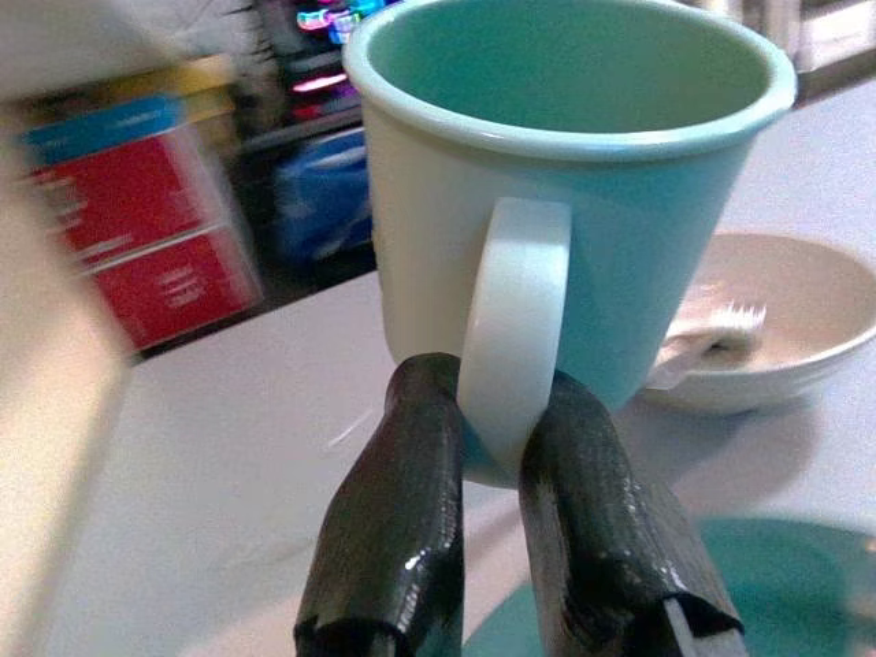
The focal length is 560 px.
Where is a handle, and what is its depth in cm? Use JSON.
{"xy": [518, 300], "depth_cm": 7.6}
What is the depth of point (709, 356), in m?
0.30
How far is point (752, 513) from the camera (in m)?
0.24
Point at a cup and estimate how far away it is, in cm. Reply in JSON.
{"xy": [557, 143], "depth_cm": 8.0}
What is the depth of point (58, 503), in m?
0.38
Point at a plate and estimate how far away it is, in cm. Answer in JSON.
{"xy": [801, 578], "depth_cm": 19.2}
